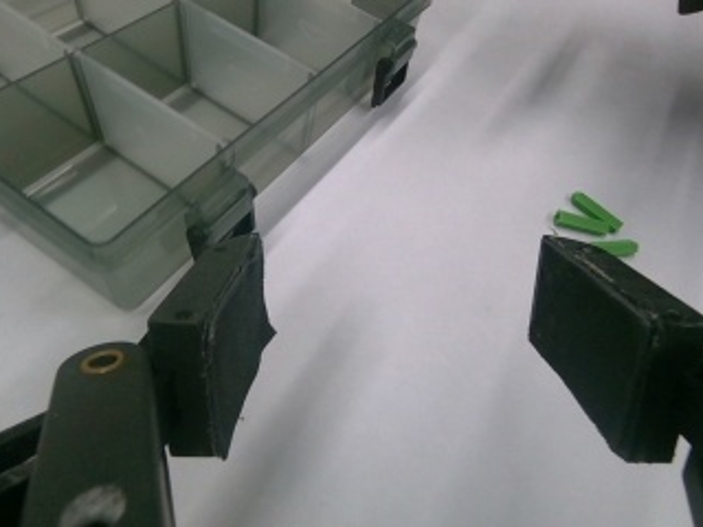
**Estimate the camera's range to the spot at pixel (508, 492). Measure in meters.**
0.148

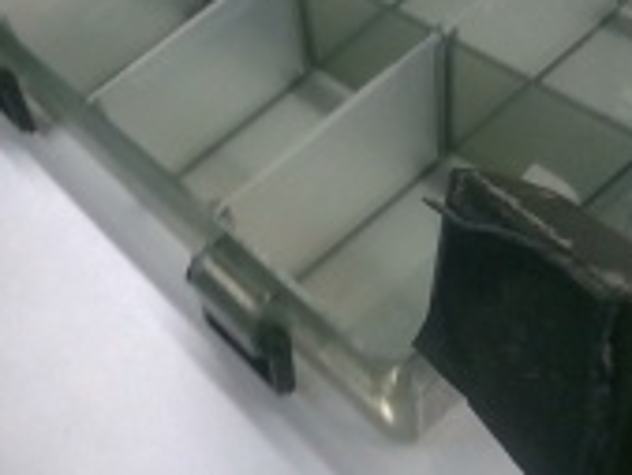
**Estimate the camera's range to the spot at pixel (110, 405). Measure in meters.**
0.187

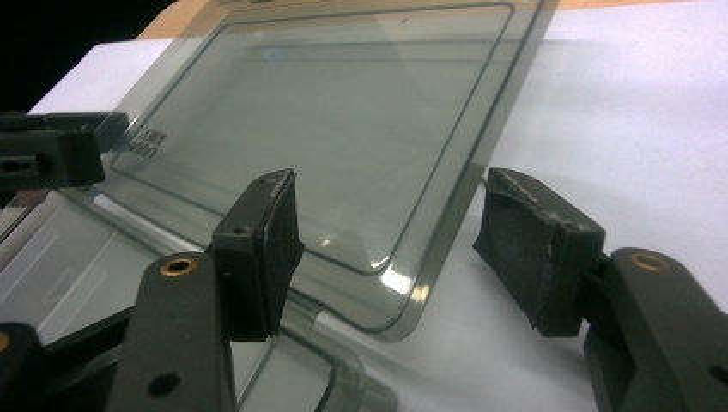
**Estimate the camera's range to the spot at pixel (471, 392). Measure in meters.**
0.095

